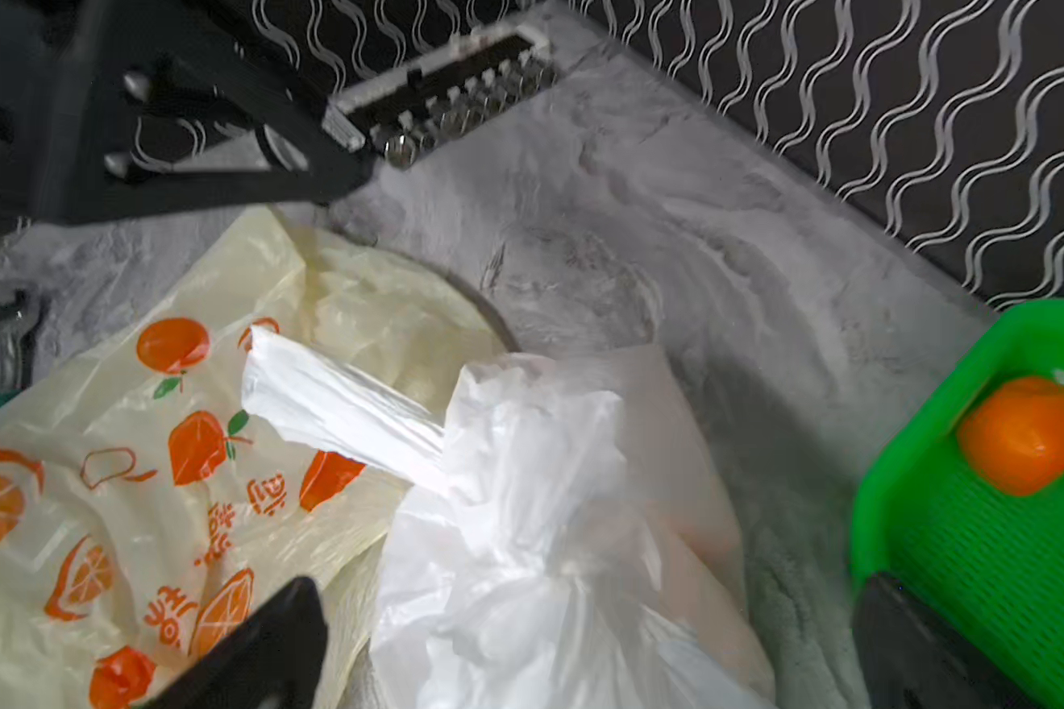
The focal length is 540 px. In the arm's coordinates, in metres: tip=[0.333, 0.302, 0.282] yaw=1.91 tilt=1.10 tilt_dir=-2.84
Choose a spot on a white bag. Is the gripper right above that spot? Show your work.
White bag: pixel (559, 582)
Spot straight below the gripper: (578, 663)
Error right in the image ~ -0.007 m
Error up in the image ~ 0.022 m
Image right, in the arm's axes = (cos(yaw), sin(yaw)) = (cos(1.91), sin(1.91)) = (-0.333, 0.943)
Image up, in the arm's axes = (-sin(yaw), cos(yaw)) = (-0.943, -0.333)
Move = error right * image right + error up * image up = -0.007 * (-0.333, 0.943) + 0.022 * (-0.943, -0.333) = (-0.018, -0.014) m
New position = tip + move = (0.333, 0.302) + (-0.018, -0.014) = (0.315, 0.288) m
Length of the move = sqrt((-0.018)**2 + (-0.014)**2) = 0.023 m
Lined up (within 0.02 m)? 0.023 >= 0.02, so no
